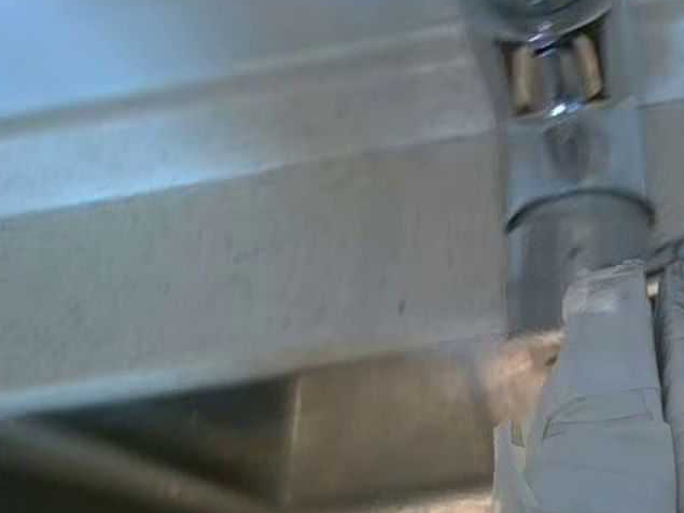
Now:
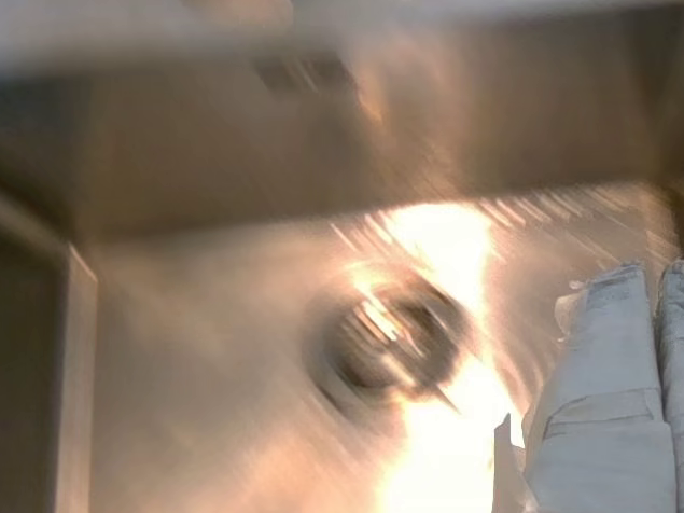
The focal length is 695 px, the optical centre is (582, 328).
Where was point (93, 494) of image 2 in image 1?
out of view
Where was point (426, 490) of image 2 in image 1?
out of view
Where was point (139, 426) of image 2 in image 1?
out of view
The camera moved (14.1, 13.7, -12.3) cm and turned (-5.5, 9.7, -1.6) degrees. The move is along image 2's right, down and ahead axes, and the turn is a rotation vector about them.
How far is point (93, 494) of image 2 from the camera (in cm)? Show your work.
In image 1: out of view, so can't triangulate
Depth by eye ≈ 51.9 cm
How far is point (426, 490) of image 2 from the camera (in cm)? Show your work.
In image 1: out of view, so can't triangulate
Depth by eye ≈ 53.9 cm
